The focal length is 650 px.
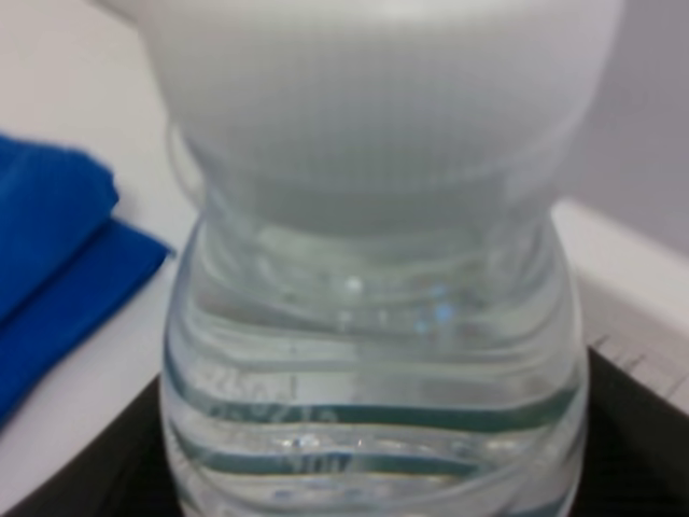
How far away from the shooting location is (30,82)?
1.094 feet

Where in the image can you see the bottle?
[366, 324]

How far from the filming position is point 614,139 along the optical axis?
284 millimetres

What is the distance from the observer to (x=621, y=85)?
0.286 m

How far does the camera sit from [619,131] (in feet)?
0.927

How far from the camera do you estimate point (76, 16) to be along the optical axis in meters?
0.381

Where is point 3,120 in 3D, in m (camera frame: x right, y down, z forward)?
(-0.161, -0.065, 0.310)

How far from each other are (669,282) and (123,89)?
26.9 centimetres

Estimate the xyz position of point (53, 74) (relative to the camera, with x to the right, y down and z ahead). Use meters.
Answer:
(-0.150, -0.094, 0.340)

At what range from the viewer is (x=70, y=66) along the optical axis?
346mm

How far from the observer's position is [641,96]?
0.911 ft

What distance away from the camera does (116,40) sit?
1.201 feet
